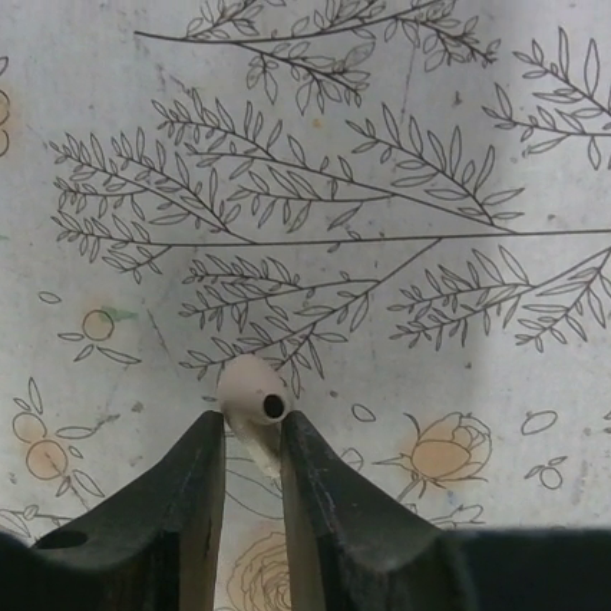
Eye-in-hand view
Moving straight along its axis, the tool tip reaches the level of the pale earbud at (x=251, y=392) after 0.5 centimetres.
